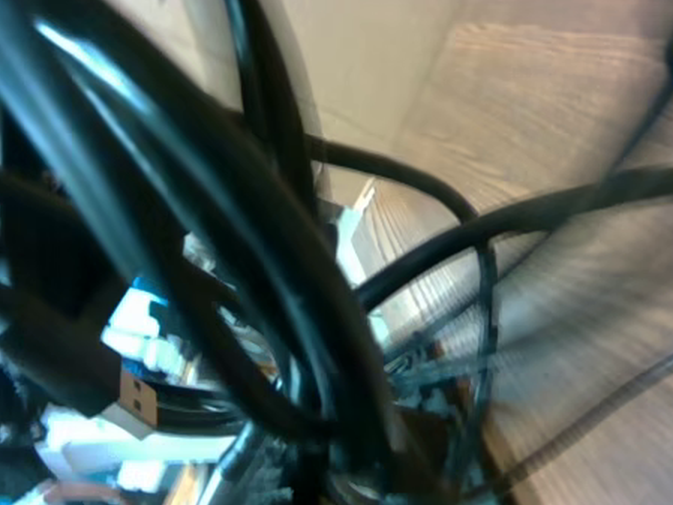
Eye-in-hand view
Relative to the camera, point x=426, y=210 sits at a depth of 690 mm.
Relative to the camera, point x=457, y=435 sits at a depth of 440 mm.
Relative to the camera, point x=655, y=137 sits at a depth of 369 mm.
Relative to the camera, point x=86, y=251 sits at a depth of 153 mm.
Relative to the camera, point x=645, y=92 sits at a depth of 393 mm.
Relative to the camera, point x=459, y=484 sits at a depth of 409 mm.
